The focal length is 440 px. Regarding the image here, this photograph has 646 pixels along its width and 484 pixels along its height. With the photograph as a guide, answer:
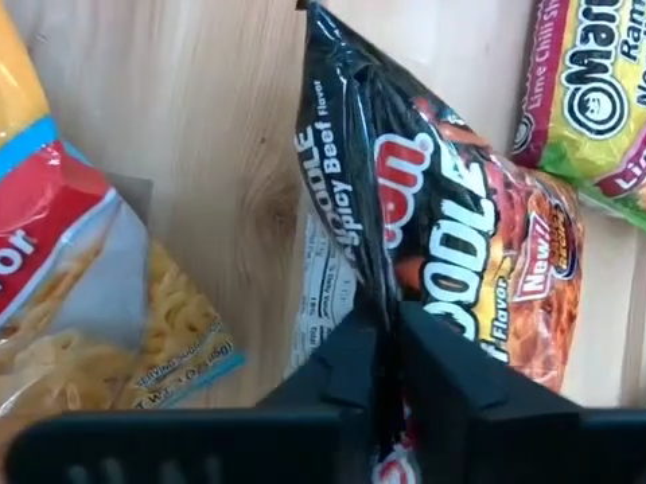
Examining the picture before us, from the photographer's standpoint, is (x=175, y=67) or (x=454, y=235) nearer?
(x=454, y=235)

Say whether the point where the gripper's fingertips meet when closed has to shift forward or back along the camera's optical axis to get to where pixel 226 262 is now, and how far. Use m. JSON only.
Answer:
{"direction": "forward", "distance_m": 0.020}

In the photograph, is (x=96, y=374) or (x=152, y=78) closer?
(x=96, y=374)

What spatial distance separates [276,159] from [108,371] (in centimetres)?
7.4

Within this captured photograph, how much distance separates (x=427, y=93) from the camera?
0.348ft

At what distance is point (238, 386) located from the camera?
13.0 cm

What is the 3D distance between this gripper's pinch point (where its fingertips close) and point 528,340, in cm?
4.0

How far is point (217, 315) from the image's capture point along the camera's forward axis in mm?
118

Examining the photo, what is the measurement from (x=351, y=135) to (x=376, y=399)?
0.054 m

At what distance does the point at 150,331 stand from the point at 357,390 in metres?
0.057

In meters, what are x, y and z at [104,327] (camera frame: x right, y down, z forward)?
(-0.044, 0.017, 0.089)

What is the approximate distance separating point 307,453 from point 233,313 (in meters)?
0.098

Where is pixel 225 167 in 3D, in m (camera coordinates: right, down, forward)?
(-0.028, -0.022, 0.128)

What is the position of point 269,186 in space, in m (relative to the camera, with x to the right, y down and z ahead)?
(-0.016, -0.017, 0.134)

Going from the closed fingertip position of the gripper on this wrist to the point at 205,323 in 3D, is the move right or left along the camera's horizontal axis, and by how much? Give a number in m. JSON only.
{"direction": "left", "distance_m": 0.046}

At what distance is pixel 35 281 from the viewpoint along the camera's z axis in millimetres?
78

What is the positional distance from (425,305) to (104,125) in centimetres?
9.3

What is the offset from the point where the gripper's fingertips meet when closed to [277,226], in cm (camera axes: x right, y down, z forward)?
(-2.9, -2.5, 2.6)

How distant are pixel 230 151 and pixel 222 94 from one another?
0.016 metres

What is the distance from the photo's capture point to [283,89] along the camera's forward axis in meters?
0.135

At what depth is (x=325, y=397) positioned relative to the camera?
2.40 inches

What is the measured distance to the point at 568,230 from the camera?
0.430 feet

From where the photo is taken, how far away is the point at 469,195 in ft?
0.338

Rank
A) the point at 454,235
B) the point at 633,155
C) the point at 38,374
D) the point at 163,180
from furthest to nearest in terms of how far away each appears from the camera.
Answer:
the point at 633,155
the point at 163,180
the point at 454,235
the point at 38,374

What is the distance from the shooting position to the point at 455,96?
6.36 inches

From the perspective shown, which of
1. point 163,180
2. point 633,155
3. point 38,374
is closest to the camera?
point 38,374

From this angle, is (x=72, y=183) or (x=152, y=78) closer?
(x=72, y=183)
